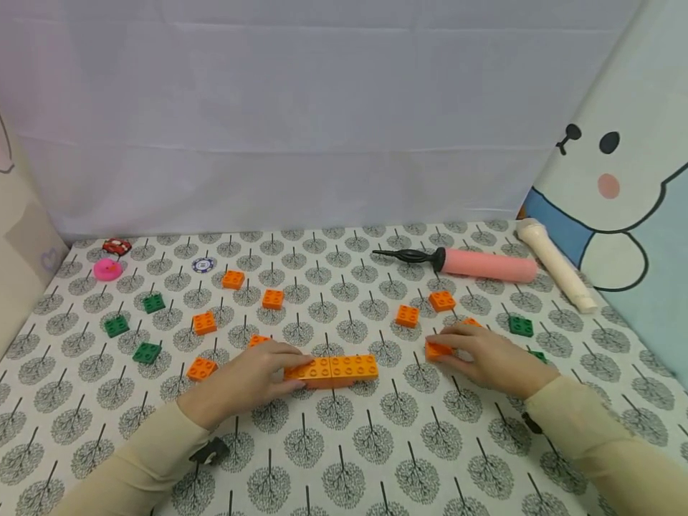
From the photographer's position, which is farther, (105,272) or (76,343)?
(105,272)

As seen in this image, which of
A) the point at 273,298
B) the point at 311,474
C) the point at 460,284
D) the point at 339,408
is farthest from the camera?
the point at 460,284

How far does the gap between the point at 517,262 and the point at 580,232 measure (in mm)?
158

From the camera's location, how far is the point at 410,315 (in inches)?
22.46

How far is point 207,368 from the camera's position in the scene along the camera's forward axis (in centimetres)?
47.4

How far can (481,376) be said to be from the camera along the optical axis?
455mm

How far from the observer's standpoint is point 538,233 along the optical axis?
711 millimetres

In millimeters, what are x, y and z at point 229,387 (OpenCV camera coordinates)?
(-127, 159, 366)

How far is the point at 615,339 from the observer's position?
59.0 cm

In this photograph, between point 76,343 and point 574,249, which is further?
point 574,249

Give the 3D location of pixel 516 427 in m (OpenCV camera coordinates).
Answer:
(0.223, 0.246, 0.479)

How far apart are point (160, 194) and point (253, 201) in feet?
0.569

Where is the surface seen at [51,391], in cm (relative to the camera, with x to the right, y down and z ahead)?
(-41.9, 21.3, 44.2)

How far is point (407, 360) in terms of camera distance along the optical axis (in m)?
0.534

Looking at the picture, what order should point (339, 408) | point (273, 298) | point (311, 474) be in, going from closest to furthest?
point (311, 474) < point (339, 408) < point (273, 298)

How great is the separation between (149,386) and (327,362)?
0.261 metres

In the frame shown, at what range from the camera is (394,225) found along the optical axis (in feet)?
2.493

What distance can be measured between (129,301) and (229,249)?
0.212 metres

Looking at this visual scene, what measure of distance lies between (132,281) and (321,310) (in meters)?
0.359

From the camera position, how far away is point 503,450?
45.6 cm

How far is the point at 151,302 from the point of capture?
0.555 metres

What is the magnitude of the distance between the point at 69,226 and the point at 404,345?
0.688m

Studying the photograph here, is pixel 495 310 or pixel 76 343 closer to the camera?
pixel 76 343
